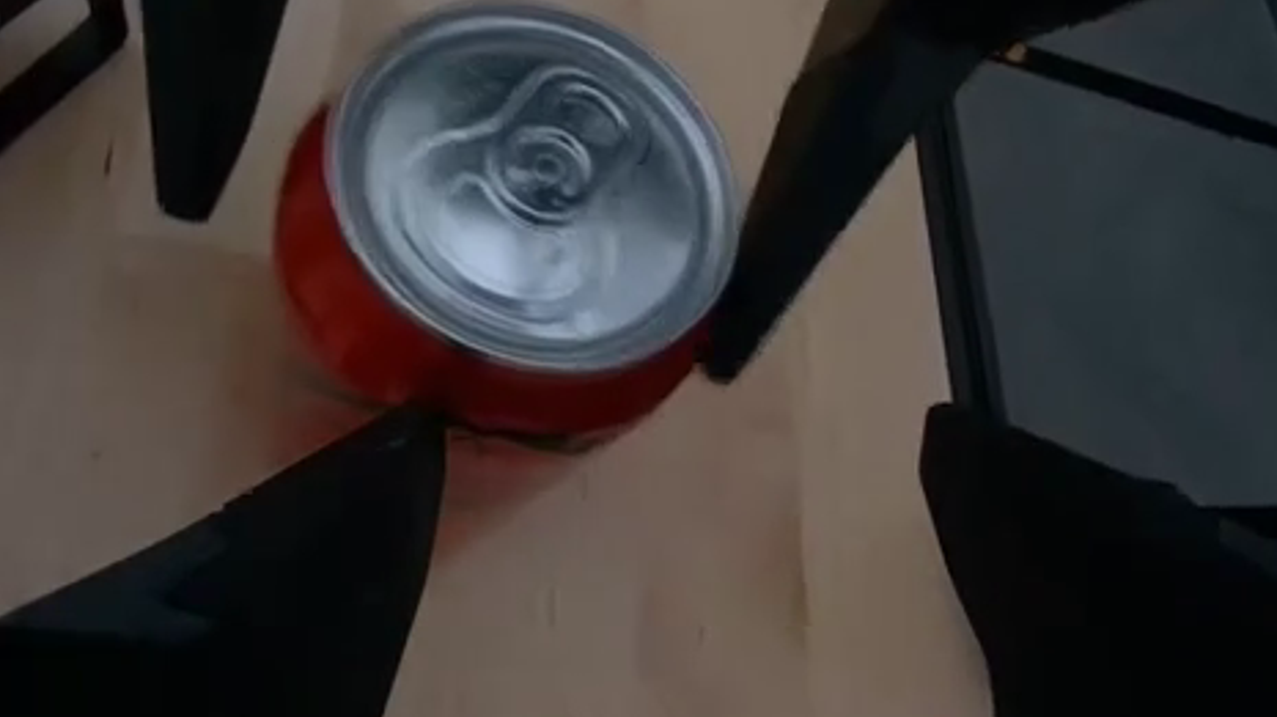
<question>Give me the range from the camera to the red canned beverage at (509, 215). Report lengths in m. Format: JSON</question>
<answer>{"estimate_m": 0.115}</answer>
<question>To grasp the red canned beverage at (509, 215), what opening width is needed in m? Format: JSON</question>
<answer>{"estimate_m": 0.059}</answer>
